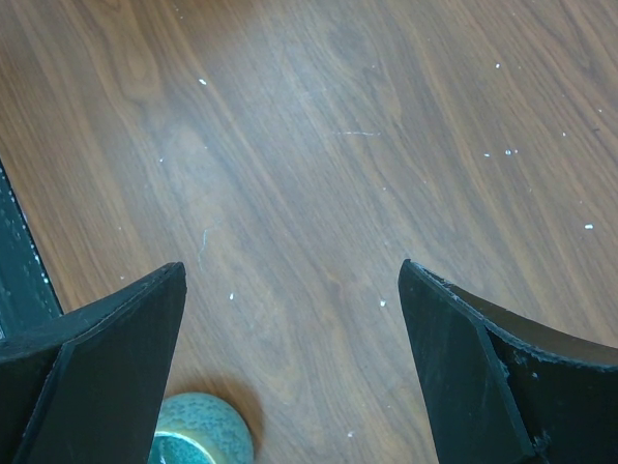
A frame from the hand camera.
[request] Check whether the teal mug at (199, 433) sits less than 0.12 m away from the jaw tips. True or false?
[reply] False.
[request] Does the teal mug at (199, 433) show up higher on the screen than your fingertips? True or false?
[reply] False.
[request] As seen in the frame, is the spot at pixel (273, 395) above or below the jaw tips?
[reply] Below.
